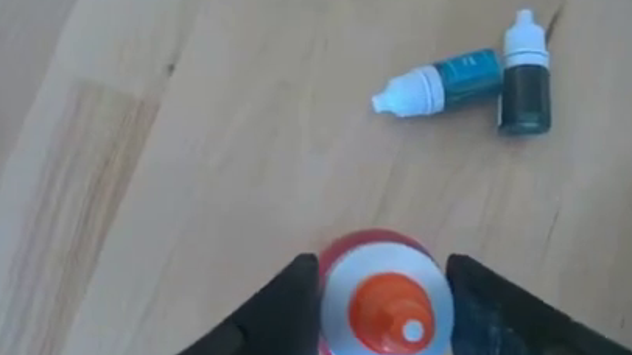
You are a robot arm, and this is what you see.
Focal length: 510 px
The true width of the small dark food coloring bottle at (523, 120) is 1.6cm.
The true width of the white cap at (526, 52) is 1.4cm.
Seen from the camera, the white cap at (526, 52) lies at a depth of 18.8cm.
